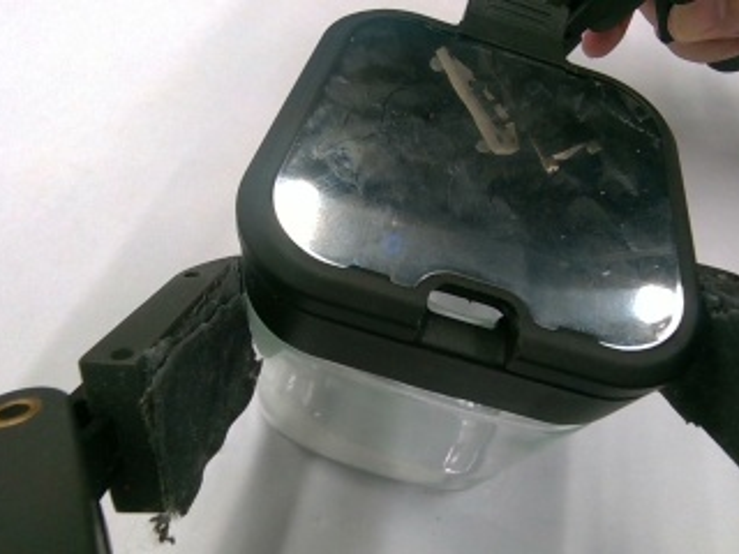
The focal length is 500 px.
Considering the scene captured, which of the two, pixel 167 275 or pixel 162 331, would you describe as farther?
pixel 167 275

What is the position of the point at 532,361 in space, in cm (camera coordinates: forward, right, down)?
(6.9, 2.3, 1.2)

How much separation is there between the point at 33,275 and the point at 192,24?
14.2cm

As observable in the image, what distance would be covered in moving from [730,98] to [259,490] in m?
0.319

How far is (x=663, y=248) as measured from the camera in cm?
8.0

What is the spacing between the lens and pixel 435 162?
0.274 feet

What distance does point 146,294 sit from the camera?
15.7cm

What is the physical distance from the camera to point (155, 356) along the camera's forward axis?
0.224 feet

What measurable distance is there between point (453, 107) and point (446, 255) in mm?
33

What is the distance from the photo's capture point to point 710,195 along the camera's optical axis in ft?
0.737

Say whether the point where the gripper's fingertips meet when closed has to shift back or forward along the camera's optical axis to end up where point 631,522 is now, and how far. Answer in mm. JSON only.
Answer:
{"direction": "forward", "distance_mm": 28}

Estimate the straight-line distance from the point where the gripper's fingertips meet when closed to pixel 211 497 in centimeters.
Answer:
8.0

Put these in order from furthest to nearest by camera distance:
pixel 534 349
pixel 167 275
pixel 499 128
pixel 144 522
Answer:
pixel 167 275 → pixel 144 522 → pixel 499 128 → pixel 534 349

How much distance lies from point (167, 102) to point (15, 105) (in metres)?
0.052

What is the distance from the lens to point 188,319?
0.077m

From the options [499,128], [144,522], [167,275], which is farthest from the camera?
[167,275]

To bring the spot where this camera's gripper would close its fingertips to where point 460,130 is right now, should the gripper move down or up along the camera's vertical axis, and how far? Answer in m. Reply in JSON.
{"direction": "up", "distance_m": 0.028}

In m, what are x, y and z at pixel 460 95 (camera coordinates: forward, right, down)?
(0.094, 0.017, -0.034)

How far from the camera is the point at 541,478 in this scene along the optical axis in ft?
0.466

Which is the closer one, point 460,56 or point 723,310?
point 723,310

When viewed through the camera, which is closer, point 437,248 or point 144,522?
point 437,248

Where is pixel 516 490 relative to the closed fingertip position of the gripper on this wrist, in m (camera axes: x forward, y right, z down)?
(0.029, 0.025, 0.059)

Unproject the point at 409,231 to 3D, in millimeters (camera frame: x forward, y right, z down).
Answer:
(76, 6, -7)

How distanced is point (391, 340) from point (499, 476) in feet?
0.298

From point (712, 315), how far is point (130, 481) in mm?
91

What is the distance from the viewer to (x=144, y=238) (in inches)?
6.62

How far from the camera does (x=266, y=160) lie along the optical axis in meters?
0.072
